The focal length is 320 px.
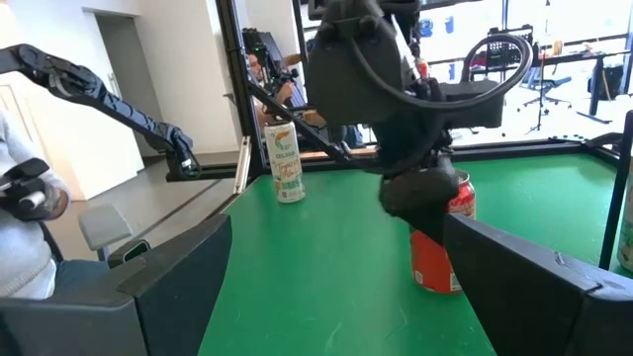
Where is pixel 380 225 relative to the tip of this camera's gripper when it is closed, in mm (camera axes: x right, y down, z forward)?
(85, 52, 369)

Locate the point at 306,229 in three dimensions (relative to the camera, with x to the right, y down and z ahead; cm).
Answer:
(-1.5, 8.0, 50.4)

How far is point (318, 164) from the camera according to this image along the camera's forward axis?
2.555ft

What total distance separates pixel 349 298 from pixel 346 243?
11.3cm

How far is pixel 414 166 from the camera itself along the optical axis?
23.0 centimetres

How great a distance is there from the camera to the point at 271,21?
3.327 meters

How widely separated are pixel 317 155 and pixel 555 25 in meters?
3.536

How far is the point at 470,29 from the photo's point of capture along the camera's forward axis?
126.85 inches

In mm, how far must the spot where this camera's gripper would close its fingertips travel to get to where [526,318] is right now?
54

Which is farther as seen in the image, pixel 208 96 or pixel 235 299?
pixel 208 96

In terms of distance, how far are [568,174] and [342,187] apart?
15.51 inches

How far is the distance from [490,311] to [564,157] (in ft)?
2.316

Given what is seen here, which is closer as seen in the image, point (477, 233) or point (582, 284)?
point (582, 284)

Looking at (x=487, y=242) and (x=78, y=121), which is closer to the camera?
(x=487, y=242)

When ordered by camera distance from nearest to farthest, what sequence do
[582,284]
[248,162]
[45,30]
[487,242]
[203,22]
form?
[582,284]
[487,242]
[248,162]
[45,30]
[203,22]

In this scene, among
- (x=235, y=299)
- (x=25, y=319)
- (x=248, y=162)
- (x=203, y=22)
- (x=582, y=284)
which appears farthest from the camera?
(x=203, y=22)

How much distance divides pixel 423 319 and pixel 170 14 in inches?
176.84

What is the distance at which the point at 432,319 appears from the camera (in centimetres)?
29.1

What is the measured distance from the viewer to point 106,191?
11.144 feet

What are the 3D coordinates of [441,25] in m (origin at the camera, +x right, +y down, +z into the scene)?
(1.288, -1.568, 3.264)

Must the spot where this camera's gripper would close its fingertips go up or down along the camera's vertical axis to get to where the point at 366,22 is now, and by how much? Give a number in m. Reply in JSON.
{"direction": "up", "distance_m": 0.107}

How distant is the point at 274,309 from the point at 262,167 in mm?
512

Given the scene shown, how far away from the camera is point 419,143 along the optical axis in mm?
236

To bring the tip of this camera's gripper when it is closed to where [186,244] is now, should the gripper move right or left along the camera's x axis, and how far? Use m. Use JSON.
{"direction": "left", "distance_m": 0.043}

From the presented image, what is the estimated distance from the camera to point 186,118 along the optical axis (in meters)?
4.209

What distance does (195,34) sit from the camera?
3853 millimetres

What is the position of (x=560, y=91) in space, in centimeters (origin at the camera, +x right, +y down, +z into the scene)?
(249.1, -88.6, 323.7)
